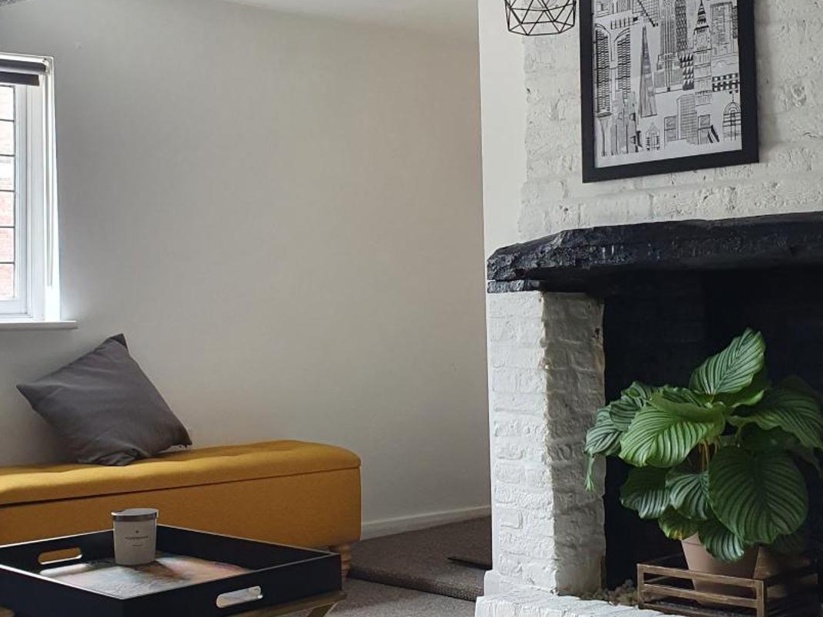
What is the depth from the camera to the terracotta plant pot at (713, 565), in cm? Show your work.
Edges: (683, 555), (758, 559)
Physical span across the view ≈ 23.8 cm
Apparent span = √((758 − 683)² + (559 − 555)²) = 75 px
Focal length ≈ 1230 px
Depth = focal length × physical span / apparent span = 1230 × 23.8 / 75 = 390.3 cm
